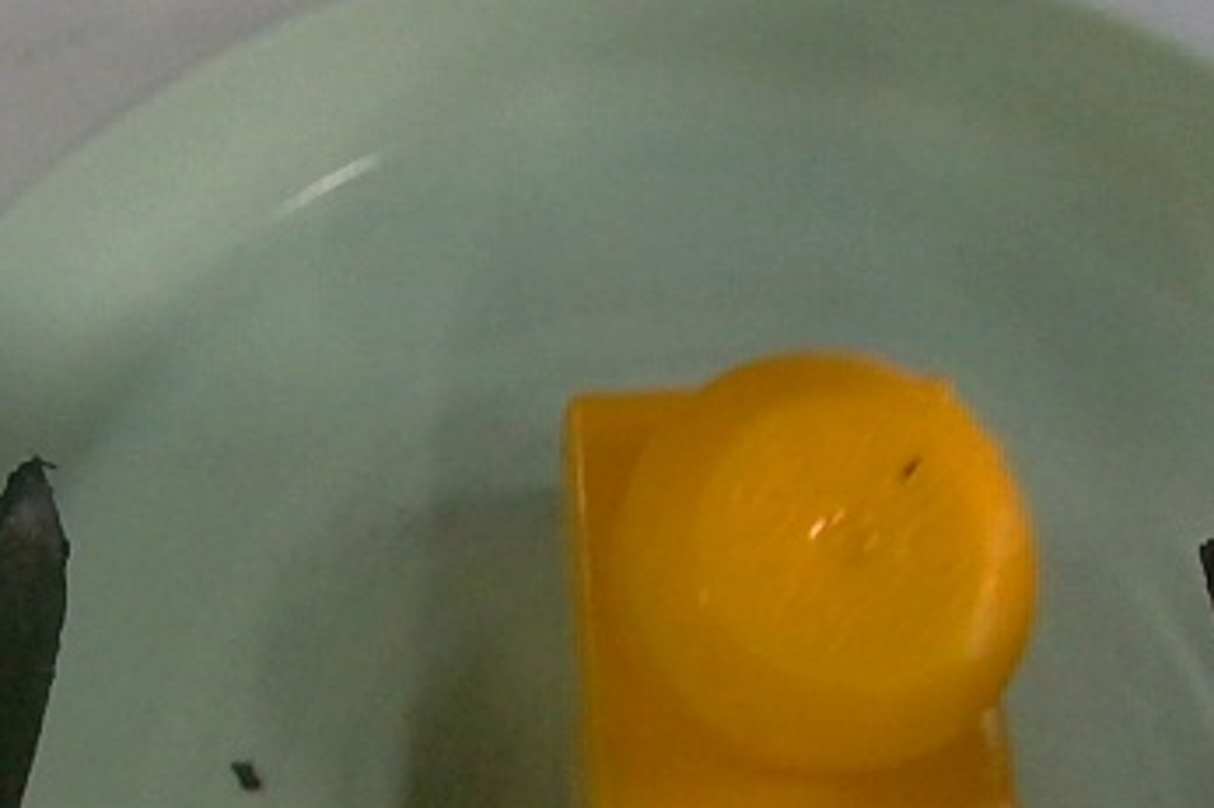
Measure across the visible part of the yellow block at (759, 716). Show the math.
Actual span ≈ 2.6 cm
Edge pixels: (583, 730), (1005, 697)
Span in pixels = √((1005 - 583)² + (730 - 697)²) = 423 px
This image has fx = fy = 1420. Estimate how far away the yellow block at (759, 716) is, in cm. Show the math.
Distance from the camera = focal length × actual span / span in pixels = 1420 × 2.6 / 423 = 8.7 cm
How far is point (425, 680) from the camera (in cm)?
13.4
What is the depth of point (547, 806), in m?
0.13
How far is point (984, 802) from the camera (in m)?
0.09
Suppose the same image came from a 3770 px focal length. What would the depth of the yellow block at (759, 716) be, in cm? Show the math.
Distance from the camera = focal length × actual span / span in pixels = 3770 × 2.6 / 423 = 23.2 cm
